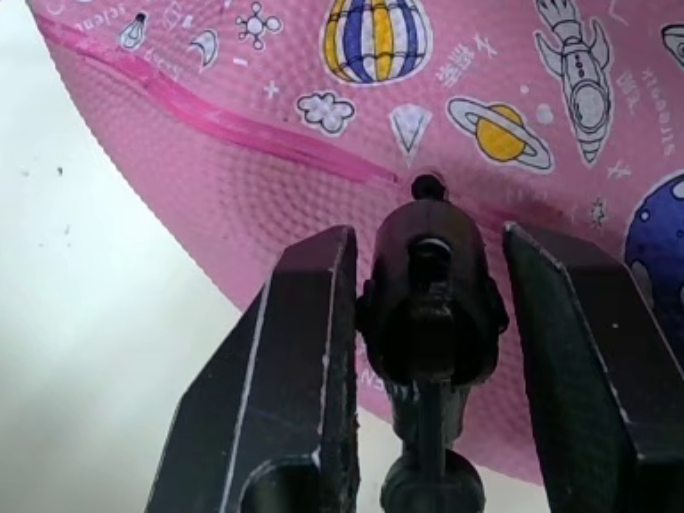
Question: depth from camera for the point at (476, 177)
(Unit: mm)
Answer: About 113 mm.

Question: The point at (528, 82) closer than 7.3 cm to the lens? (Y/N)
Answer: N

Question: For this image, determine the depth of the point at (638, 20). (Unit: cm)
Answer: The depth is 8.5 cm.

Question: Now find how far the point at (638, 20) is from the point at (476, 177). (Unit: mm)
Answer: approx 36 mm

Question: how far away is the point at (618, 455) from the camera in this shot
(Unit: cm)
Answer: 6.2 cm from the camera.

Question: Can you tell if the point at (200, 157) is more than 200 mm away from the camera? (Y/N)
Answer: N

